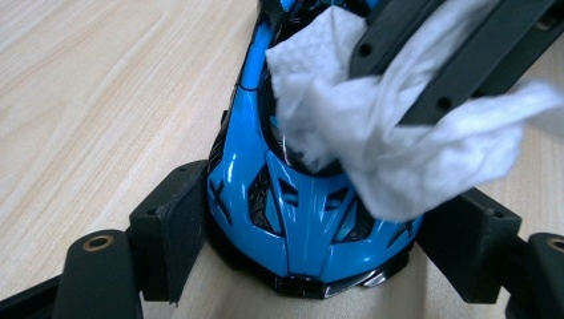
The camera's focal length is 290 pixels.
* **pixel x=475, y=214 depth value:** 6.4cm
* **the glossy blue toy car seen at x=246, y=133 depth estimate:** 8.4cm
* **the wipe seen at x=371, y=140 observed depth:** 6.7cm
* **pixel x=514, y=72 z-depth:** 6.4cm
